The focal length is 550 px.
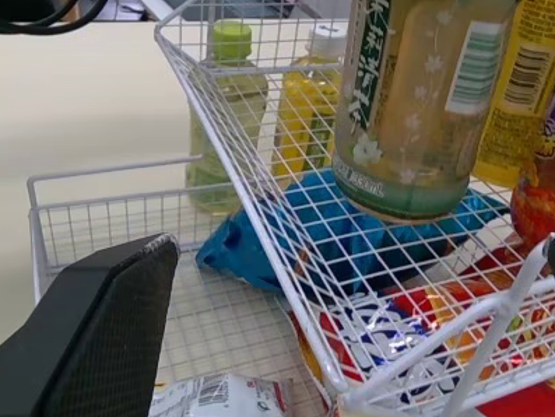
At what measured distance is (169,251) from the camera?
9.7cm

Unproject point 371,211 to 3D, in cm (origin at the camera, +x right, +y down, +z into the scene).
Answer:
(3.9, 0.1, 22.5)

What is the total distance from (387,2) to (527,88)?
0.097 meters

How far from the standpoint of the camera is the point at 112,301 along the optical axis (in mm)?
72

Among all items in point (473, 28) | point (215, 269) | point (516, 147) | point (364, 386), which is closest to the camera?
point (364, 386)

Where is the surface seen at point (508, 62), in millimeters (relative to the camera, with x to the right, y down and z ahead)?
(105, -67, 240)

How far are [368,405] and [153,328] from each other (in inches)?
2.80

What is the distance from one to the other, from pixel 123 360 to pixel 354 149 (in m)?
0.155

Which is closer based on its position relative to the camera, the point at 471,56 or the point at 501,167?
the point at 471,56

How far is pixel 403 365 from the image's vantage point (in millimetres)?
133

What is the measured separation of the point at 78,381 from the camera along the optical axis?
0.064 m

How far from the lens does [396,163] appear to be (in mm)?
206

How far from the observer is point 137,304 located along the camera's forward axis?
8.2 centimetres

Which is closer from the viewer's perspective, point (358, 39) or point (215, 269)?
point (358, 39)

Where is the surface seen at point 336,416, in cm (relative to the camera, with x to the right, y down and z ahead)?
(2.8, 9.8, 25.9)

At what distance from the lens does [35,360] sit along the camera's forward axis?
0.063 m

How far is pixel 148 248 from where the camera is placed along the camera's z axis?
8.8 centimetres

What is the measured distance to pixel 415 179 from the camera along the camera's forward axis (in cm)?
20.6

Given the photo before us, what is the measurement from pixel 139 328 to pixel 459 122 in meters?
0.148

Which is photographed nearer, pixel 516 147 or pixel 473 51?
pixel 473 51

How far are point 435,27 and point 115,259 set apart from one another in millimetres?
139

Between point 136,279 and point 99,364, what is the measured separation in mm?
15

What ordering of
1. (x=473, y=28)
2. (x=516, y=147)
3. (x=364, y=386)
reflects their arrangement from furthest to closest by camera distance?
(x=516, y=147), (x=473, y=28), (x=364, y=386)
